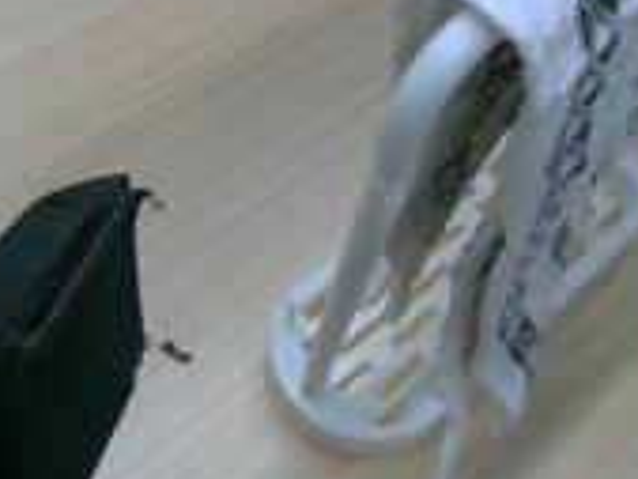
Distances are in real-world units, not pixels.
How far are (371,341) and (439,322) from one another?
0.025 metres

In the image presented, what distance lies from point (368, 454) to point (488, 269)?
12.5 centimetres

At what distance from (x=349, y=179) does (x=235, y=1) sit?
10.6 centimetres

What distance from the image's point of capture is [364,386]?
0.279 m

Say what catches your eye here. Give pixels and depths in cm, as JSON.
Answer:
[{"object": "white slatted rack", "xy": [371, 367], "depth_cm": 28.4}]

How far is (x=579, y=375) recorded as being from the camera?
0.299 meters

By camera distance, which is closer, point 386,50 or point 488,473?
point 488,473

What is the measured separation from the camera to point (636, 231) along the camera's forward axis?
300 millimetres

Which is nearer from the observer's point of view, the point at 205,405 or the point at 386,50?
the point at 205,405

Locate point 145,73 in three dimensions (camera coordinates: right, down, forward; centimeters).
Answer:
(-7.4, -7.1, 34.6)

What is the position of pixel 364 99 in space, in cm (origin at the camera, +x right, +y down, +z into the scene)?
(2.0, -6.0, 34.9)

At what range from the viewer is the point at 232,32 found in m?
0.360

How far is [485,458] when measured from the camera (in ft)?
0.929

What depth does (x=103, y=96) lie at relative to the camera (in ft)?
1.113

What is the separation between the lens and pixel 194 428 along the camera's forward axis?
0.280 m

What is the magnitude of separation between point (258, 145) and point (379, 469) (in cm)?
13.5

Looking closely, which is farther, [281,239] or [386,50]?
[386,50]

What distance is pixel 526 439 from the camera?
0.287 meters
